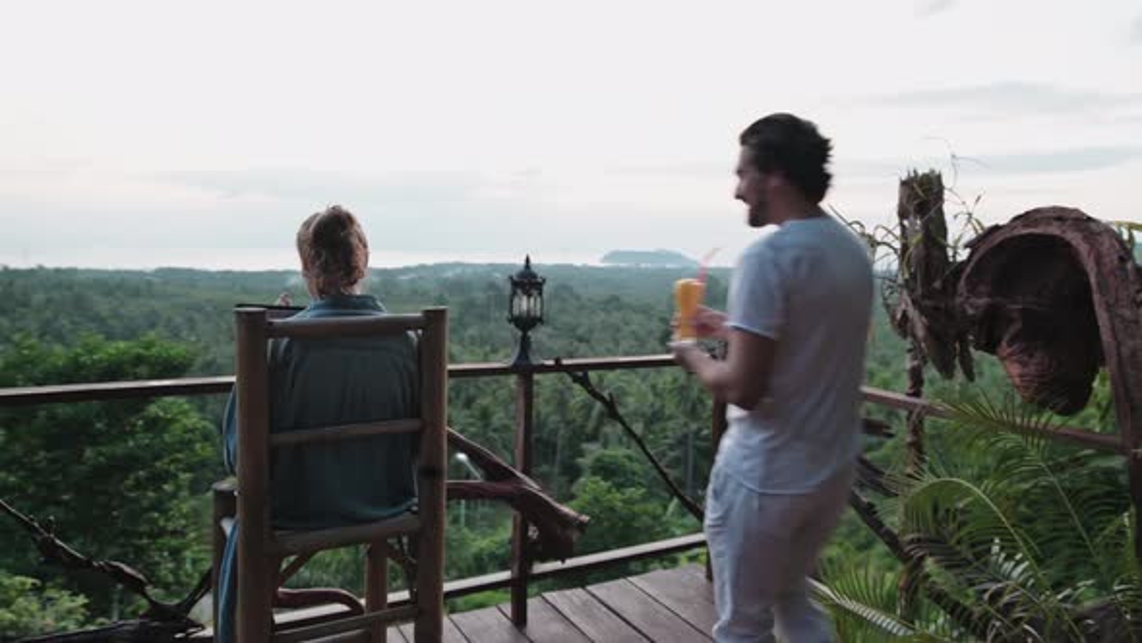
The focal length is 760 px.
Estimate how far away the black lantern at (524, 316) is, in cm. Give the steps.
Opposite edges: (528, 254), (525, 365)
Real size ≈ 37.1 cm
Apparent size = √((528 − 525)² + (365 − 254)²) = 111 px
Distance = focal length × real size ÷ apparent size = 760 × 37.1 ÷ 111 = 254.0 cm
